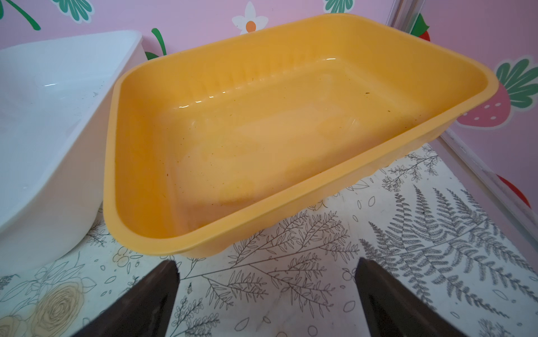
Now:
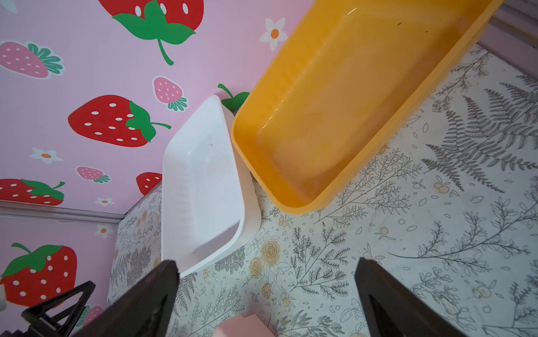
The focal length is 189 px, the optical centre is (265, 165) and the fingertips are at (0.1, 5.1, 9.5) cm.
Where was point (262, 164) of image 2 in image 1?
[143, 148]
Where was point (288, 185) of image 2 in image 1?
[166, 195]
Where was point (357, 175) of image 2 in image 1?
[275, 227]
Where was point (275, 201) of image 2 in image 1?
[110, 211]
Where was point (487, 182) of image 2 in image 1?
[431, 306]
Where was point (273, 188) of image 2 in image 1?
[125, 188]
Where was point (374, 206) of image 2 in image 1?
[281, 286]
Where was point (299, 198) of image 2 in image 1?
[168, 223]
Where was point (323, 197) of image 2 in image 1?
[205, 236]
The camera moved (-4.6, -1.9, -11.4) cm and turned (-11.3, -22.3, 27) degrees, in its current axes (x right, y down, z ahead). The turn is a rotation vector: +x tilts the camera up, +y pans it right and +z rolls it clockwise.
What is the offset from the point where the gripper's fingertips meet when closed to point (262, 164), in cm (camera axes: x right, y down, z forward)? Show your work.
Match in image 1: (143, 148)
Lens distortion: small
Without the rotation = (143, 148) rotated by (11.3, 22.3, -27) degrees = (224, 150)
Disparity in x = 224 − 262 = -38 px
Pixels from centre = 224 − 265 = -41 px
Depth = (focal length × move right − pixels from centre × move ahead) ÷ disparity = (189 × (-4.6) − (-41) × (-11.4)) ÷ (-38) = (-869.4 − 467.4) ÷ (-38) = -1336.8 ÷ (-38) = 35.2 cm
Right of the camera = (x − centre x) × depth ÷ focal length = (262 − 265) × 35.2 ÷ 189 = -0.6 cm
Down from the camera = (y − centre y) × depth ÷ focal length = (164 − 165) × 35.2 ÷ 189 = -0.2 cm
Offset = (right, down, depth) − fingertips = (-0.6, -0.2, 35.2) − (0.1, 5.1, 9.5) = (-0.7, -5.3, 25.7) cm
Between the fingers? no
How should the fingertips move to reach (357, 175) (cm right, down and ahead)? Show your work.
Match in image 1: (275, 227)
Lens distortion: small, but non-square pixels can throw off triangulation
Depth by eye ≈ 27.9 cm
Right of the camera = (x − centre x) × depth ÷ focal length = (357 − 265) × 27.9 ÷ 189 = 13.6 cm
Down from the camera = (y − centre y) × depth ÷ focal length = (175 − 165) × 27.9 ÷ 189 = 1.5 cm
Offset = (right, down, depth) − fingertips = (13.6, 1.5, 27.9) − (0.1, 5.1, 9.5) = (13.5, -3.6, 18.4) cm
Between the fingers? no
